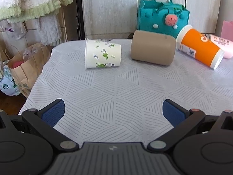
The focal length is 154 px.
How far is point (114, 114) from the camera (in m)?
0.255
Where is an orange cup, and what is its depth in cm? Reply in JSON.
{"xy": [199, 48], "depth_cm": 36.8}
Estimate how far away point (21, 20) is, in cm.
58.4
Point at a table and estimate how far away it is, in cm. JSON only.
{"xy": [130, 93], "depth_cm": 29.8}
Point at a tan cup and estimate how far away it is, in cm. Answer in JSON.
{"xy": [153, 50], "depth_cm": 35.2}
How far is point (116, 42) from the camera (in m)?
0.481
